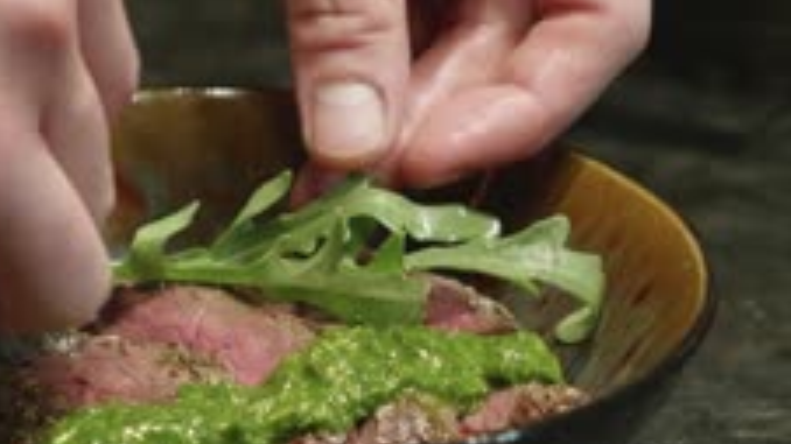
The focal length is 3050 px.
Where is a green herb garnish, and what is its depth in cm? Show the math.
Location: (365, 263)
Endpoints: (131, 242), (603, 270)
Apparent span = sqrt((603 - 131)**2 + (270 - 242)**2) = 473 px
True span ~ 9.8 cm
Depth = focal length * true span / apparent span = 3050 * 9.8 / 473 = 63.2 cm
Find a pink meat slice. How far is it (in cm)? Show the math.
Location: (211, 326)
Endpoints: (106, 309), (306, 344)
Apparent span = sqrt((306 - 106)**2 + (344 - 309)**2) = 203 px
True span ~ 4.1 cm
Depth = focal length * true span / apparent span = 3050 * 4.1 / 203 = 61.6 cm
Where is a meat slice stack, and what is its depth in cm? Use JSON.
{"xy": [229, 354], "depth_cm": 60.5}
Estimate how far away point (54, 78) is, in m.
0.51
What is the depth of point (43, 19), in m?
0.50
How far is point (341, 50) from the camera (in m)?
0.62
